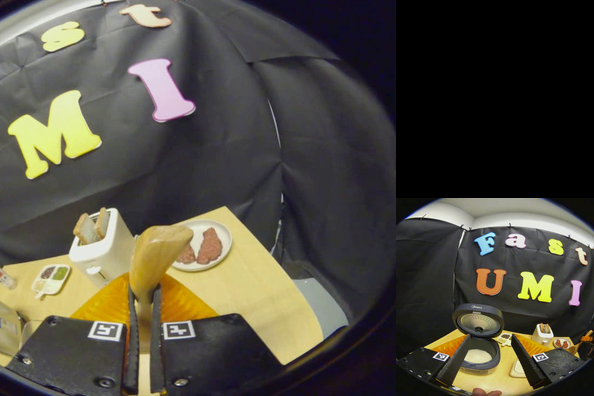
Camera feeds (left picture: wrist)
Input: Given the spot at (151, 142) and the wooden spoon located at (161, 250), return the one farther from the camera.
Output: spot at (151, 142)
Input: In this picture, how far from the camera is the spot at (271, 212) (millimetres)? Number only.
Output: 921
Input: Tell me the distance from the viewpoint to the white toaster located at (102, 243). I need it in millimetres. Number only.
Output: 336
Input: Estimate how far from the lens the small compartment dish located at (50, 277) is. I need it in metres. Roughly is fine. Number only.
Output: 0.39
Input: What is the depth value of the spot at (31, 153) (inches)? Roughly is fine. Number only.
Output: 17
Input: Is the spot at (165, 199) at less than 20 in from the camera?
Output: no
